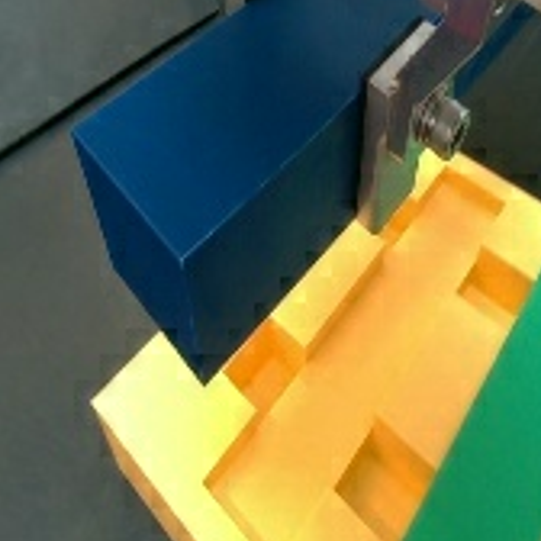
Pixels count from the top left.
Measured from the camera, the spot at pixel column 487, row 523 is 16.7 cm away.
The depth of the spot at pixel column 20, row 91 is 41.0 cm.
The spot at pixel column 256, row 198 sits 9.3 cm from the camera.
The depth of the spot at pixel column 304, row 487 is 21.4 cm.
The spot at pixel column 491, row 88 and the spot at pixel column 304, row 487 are 26.3 cm apart.
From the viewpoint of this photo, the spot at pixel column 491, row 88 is 35.3 cm away.
